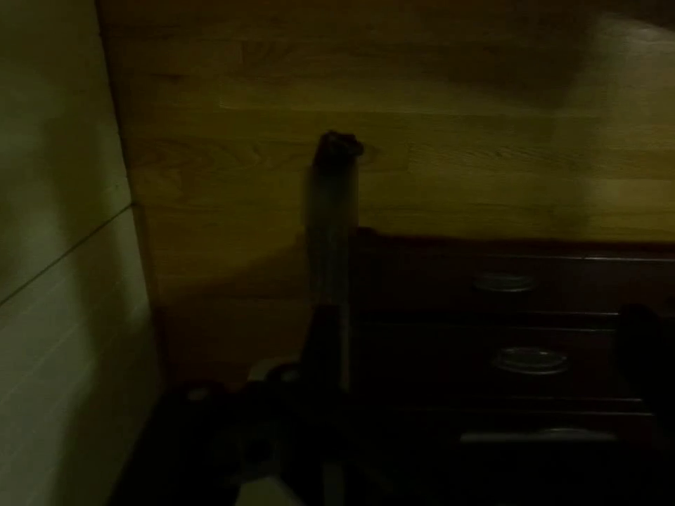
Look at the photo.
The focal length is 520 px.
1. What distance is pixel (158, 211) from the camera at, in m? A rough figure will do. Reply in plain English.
In this image, the depth of pixel (158, 211) is roughly 1.07m.
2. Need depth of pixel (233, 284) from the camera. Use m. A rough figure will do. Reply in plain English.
Relative to the camera, pixel (233, 284) sits at a depth of 1.13m.
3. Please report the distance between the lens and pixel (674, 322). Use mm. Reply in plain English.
The depth of pixel (674, 322) is 697mm.
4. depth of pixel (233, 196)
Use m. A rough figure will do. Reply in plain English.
Pixel (233, 196) is at a depth of 1.04m.
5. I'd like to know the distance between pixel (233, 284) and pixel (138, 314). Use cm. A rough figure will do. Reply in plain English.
Pixel (233, 284) and pixel (138, 314) are 19cm apart.
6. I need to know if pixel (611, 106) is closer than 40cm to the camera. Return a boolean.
False
